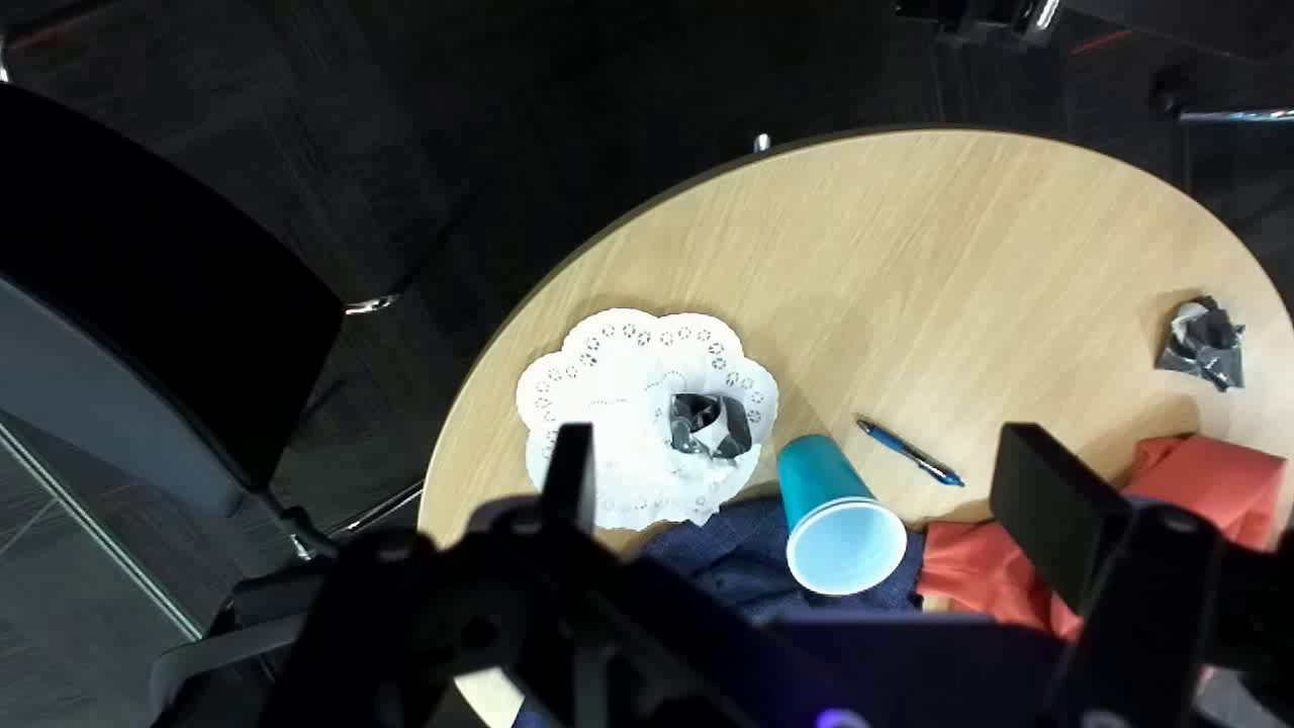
What's the minimum gripper opening that fits around the blue cup? (Unit: centimeters)
8.5 centimetres
Range to the blue pen? (Unit: centimeters)
69.4 centimetres
Along its longest axis, how long is the blue cup? (Unit: centimeters)
12.7 centimetres
